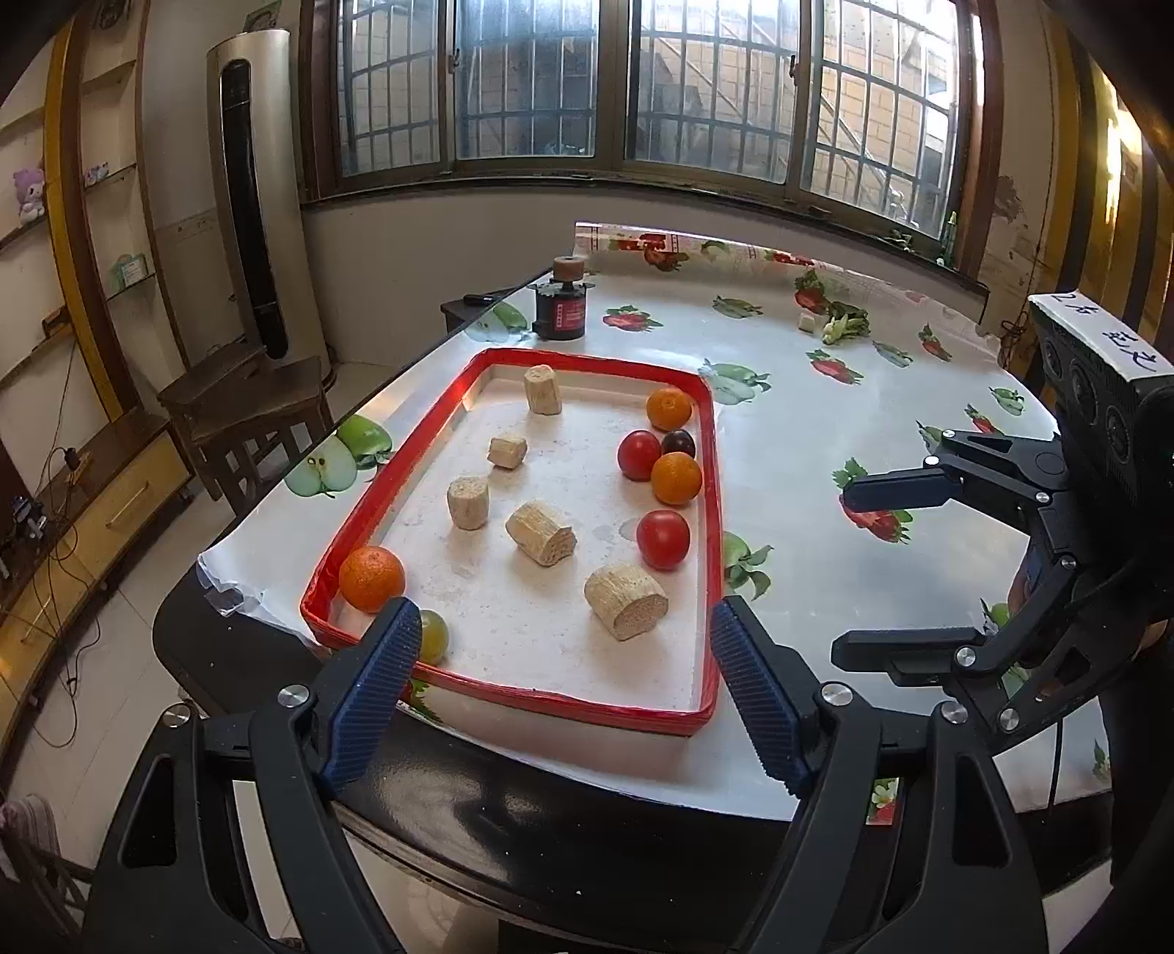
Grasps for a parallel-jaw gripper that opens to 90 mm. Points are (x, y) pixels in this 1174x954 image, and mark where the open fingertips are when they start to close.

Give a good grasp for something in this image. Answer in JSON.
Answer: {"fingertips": [[437, 512], [507, 513]]}

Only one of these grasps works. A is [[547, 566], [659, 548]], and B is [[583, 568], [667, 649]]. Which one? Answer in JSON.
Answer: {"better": "B", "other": "misses"}

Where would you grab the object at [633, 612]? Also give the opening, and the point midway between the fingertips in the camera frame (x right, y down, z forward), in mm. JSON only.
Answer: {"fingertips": [[561, 623], [682, 600]], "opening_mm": 67, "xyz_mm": [31, 68, 226]}

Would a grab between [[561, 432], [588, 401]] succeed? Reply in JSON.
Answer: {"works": false, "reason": "misses"}

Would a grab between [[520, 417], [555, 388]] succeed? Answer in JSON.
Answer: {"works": true}

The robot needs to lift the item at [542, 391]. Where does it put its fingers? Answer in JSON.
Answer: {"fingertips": [[517, 402], [569, 404]]}

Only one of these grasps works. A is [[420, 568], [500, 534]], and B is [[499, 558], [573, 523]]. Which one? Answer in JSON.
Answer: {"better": "B", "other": "finger_hits_object"}

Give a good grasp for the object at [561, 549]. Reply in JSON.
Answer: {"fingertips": [[489, 539], [594, 539]]}

